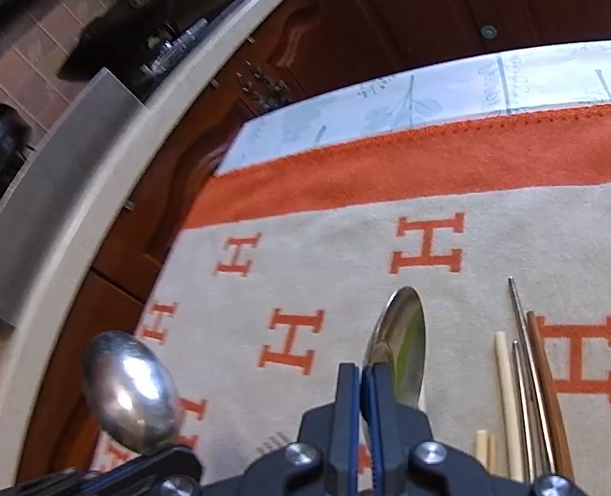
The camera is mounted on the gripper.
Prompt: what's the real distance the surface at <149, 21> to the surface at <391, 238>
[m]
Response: 0.693 m

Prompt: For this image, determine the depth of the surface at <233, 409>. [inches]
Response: 10.0 in

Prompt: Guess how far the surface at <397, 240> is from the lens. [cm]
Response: 25.5 cm

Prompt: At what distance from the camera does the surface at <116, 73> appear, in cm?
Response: 69.0 cm

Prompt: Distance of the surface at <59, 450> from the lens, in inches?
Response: 14.5 in

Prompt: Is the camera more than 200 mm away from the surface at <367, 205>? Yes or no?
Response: Yes

